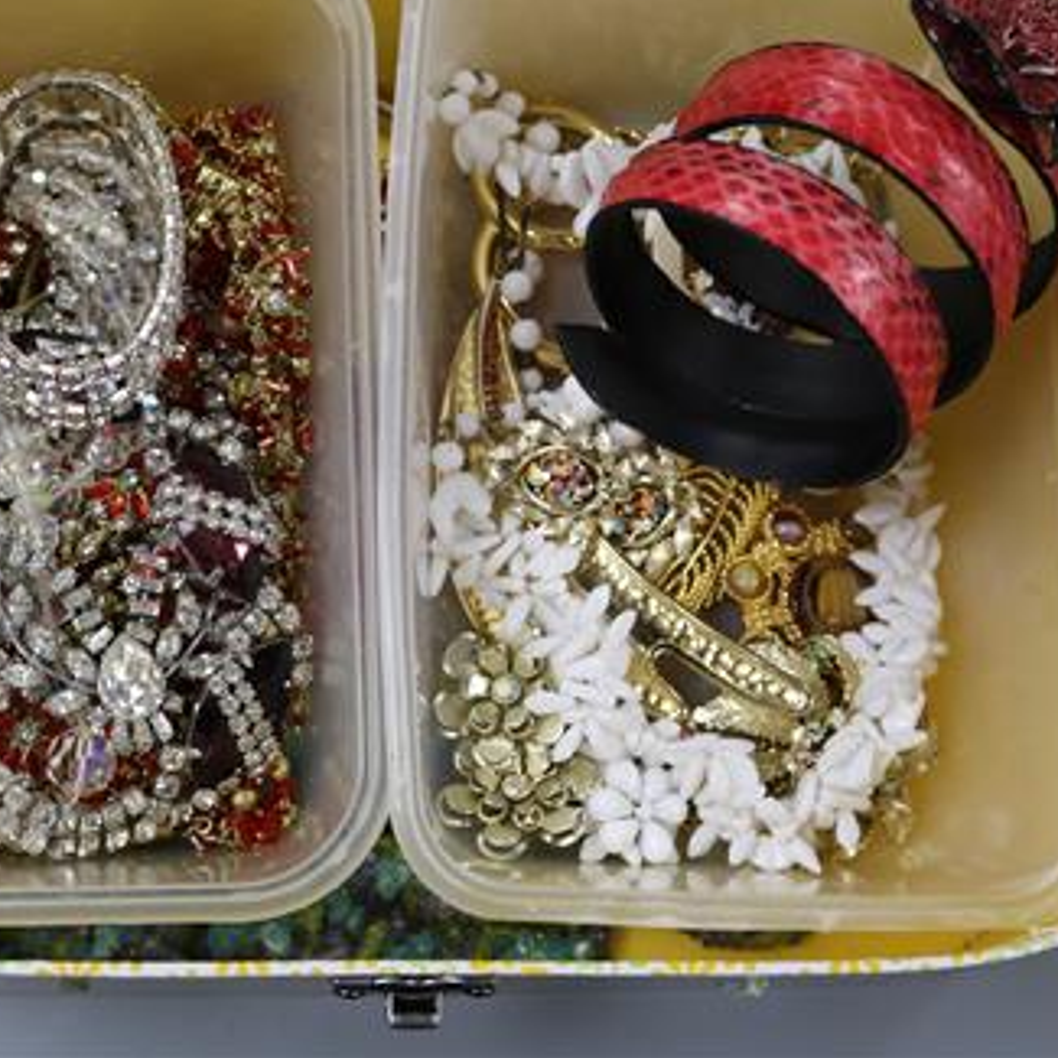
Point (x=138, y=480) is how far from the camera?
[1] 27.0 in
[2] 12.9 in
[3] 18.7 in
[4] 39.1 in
[3] 18.7 in
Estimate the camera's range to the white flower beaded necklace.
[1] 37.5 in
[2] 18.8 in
[2] 18.8 in
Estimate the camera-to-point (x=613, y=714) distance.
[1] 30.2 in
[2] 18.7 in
[2] 18.7 in
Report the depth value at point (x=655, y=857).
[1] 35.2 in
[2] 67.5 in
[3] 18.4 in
[3] 18.4 in
